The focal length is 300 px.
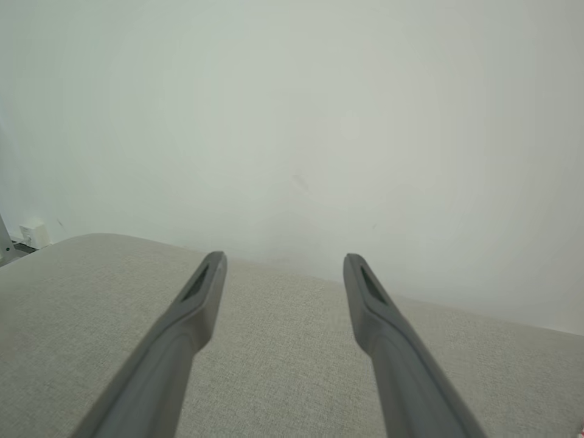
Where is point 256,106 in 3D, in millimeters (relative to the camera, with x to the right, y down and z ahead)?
(-76, -235, 622)

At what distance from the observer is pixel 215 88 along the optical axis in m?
0.64

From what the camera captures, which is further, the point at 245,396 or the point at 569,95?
the point at 569,95

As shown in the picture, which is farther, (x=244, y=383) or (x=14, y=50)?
(x=14, y=50)

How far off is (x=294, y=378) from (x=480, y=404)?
0.17 meters

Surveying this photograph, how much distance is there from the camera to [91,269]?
17.37 inches

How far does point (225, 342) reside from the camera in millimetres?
312

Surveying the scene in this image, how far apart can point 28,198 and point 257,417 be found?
1205mm

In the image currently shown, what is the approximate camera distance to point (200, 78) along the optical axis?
639 mm

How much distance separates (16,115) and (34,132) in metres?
0.08

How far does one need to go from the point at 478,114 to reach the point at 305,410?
52.2 centimetres

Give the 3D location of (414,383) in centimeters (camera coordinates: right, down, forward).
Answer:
(2.6, 3.5, 6.4)

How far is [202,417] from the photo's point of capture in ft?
0.79

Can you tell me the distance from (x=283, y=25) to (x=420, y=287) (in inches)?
23.73

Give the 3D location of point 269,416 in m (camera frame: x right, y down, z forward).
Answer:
(-0.019, 0.164, 0.244)

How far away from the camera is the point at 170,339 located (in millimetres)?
72

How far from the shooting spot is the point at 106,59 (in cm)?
69.9

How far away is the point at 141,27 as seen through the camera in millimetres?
641

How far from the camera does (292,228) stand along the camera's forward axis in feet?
2.32

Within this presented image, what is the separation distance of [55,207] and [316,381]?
1.09 metres

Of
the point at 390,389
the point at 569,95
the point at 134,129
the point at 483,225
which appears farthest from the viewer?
the point at 134,129

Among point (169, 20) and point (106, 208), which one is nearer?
point (169, 20)

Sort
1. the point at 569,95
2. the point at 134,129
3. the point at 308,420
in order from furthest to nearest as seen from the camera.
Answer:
1. the point at 134,129
2. the point at 569,95
3. the point at 308,420
